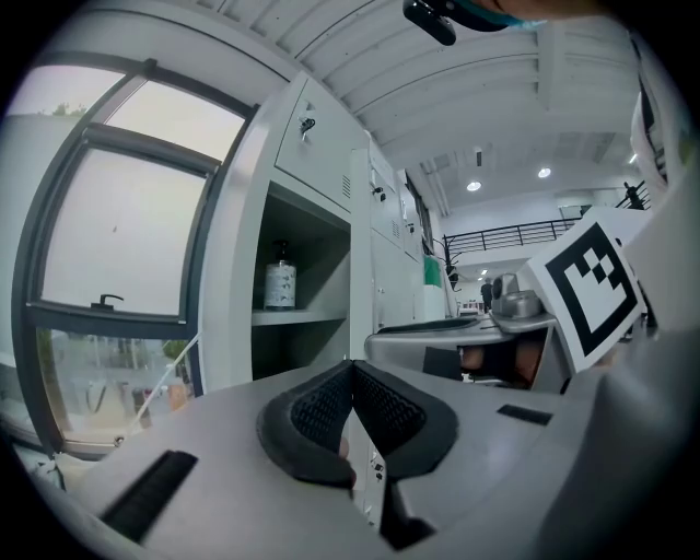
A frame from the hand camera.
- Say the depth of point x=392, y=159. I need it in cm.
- The camera is 150.2cm from point x=392, y=159.
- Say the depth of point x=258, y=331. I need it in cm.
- The camera is 55.0cm from point x=258, y=331.
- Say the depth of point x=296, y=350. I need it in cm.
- The camera is 54.6cm from point x=296, y=350.
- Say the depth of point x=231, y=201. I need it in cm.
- The camera is 27.1cm from point x=231, y=201.
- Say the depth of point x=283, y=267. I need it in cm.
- The camera is 36.0cm from point x=283, y=267.
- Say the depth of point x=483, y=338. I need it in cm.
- The camera is 7.6cm from point x=483, y=338.
